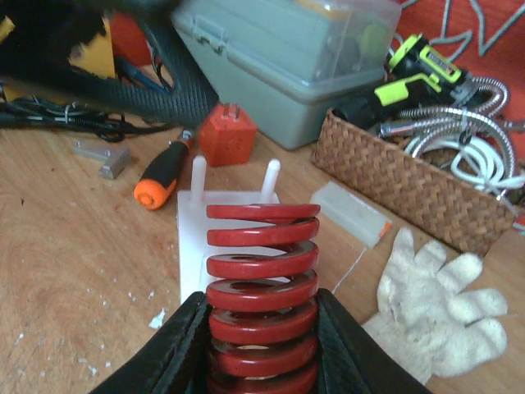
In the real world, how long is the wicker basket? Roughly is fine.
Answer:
About 247mm
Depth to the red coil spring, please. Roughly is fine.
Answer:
About 75mm
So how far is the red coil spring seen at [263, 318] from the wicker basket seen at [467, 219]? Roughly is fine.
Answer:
About 383mm
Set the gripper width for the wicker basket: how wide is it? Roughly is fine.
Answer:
About 79mm
